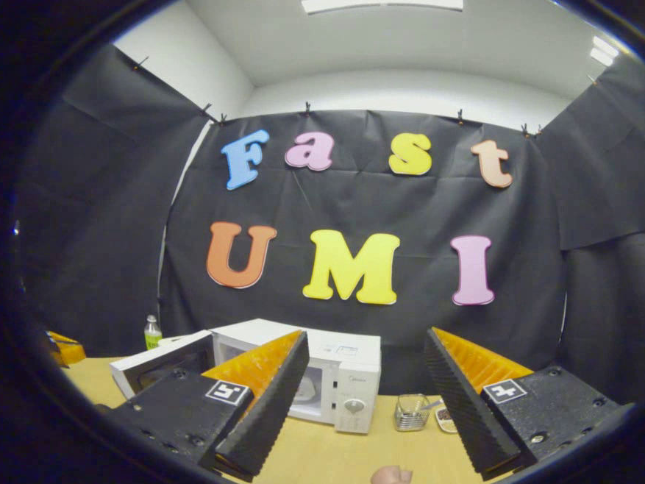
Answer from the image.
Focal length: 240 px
Give me the depth of the food located at (307, 390).
21.2 inches
How far from the camera would you say the point at (166, 182) is?
39.9 inches
From this vantage point, how far off is the point at (170, 285)?
39.4 inches
Estimate the camera's range to the point at (175, 232).
43.2 inches
Is distance camera to the point at (505, 158) smaller than 61 inches?
yes
What's the range from the camera to the point at (354, 95)?
65.2 inches
What's the straight distance from the point at (166, 182) over to the food located at (307, 390)?
48.1 inches
Estimate the camera's range to the point at (323, 136).
44.0 inches
